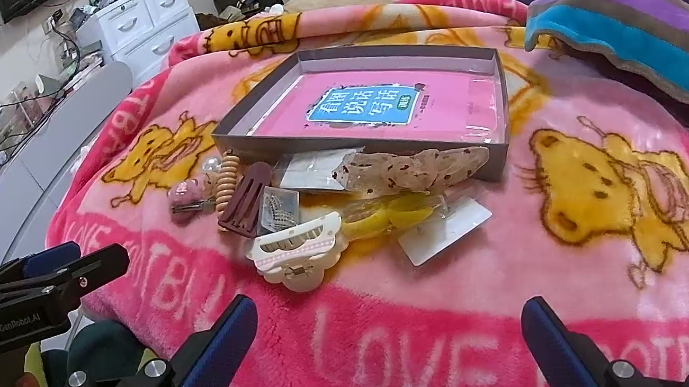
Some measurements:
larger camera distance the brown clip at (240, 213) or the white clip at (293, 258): The brown clip.
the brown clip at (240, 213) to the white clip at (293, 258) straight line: 2.9 inches.
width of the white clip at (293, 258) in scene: 1.8 inches.
